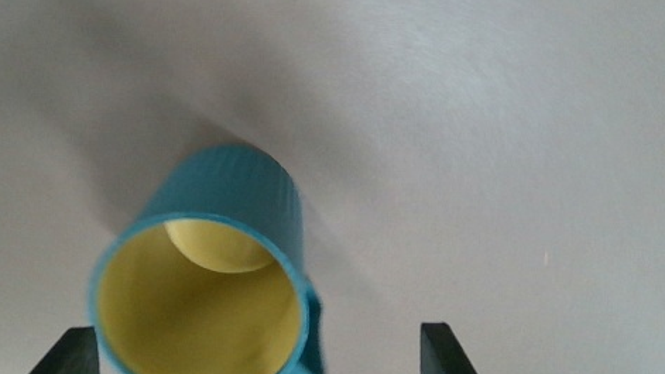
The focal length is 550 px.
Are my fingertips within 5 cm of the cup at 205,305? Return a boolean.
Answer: False
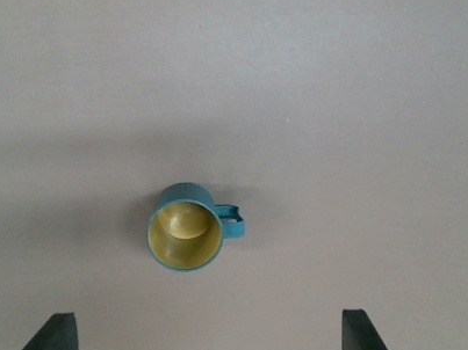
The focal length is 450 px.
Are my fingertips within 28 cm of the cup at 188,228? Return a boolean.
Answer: False
